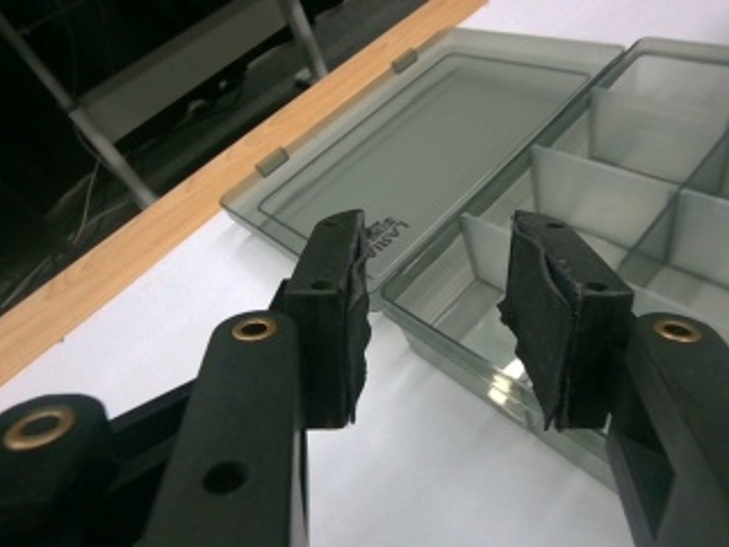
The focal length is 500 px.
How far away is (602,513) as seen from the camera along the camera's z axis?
15.1 centimetres

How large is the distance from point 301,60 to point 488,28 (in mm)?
1895

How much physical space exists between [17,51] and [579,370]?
1571mm

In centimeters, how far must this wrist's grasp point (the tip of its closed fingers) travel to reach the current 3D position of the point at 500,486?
10.4

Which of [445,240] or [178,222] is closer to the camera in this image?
[445,240]

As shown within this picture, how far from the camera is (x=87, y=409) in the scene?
6.4cm

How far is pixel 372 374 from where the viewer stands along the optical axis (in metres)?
0.21

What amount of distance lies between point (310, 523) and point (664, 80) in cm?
25.1

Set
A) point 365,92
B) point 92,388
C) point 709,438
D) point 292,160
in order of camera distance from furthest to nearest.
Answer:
1. point 365,92
2. point 292,160
3. point 92,388
4. point 709,438

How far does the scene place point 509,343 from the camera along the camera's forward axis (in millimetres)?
202

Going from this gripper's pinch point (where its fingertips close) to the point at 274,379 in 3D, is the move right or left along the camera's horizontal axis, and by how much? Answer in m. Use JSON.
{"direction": "left", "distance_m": 0.026}

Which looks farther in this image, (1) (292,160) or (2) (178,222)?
(2) (178,222)

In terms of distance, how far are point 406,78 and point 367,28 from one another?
195.0 centimetres

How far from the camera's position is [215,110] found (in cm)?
205.7

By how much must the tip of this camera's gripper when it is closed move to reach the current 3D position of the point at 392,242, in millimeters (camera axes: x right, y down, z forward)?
(2, -11, 152)

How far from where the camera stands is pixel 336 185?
30.8 cm

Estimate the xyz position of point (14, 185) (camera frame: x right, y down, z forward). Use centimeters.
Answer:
(-108.1, -27.3, 162.1)

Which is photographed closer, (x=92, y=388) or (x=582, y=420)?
(x=582, y=420)

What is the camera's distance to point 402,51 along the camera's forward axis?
0.45 meters

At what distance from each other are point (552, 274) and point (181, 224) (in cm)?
33.2

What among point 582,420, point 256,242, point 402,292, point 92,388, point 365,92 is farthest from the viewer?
point 365,92

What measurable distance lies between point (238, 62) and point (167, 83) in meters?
0.48

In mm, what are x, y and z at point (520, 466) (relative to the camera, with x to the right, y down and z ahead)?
(55, 68, 169)

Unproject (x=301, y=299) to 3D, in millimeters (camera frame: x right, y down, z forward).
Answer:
(-10, 4, 81)

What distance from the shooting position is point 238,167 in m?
0.40

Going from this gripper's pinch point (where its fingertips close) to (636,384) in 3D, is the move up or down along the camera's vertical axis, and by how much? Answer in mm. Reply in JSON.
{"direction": "down", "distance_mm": 21}

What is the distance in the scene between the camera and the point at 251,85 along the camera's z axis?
2.12 m
